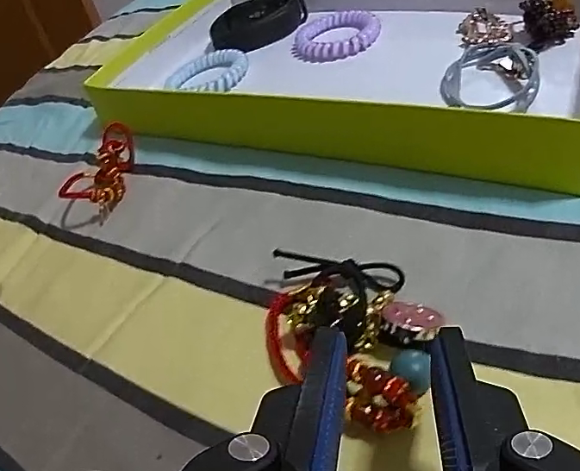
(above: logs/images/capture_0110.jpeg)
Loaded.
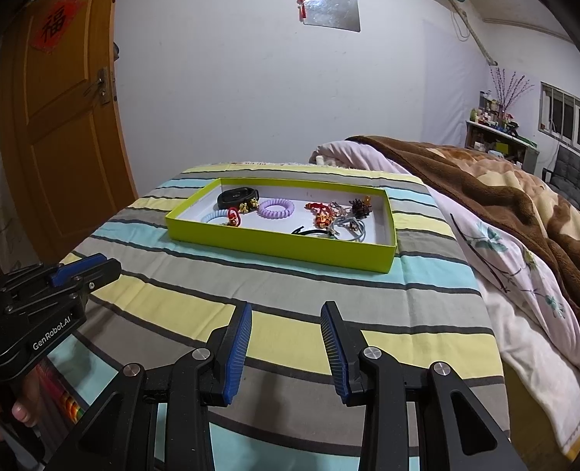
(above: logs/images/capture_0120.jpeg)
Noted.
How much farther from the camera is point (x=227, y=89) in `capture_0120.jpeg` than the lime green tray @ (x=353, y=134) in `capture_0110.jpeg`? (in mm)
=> 922 millimeters
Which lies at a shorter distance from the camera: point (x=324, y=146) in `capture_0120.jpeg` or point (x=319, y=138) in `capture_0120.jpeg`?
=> Point (x=324, y=146) in `capture_0120.jpeg`
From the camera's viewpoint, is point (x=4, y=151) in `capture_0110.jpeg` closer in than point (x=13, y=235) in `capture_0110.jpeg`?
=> No
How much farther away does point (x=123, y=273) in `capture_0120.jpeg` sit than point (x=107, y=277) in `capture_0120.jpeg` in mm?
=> ~92 millimeters
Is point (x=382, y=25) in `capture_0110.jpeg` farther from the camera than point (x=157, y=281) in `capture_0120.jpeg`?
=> Yes
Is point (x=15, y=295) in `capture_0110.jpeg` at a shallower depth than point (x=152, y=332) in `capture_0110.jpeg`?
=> No
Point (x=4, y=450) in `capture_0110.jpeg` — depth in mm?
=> ~172 millimeters
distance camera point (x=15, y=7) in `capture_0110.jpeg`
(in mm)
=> ~1036 millimeters
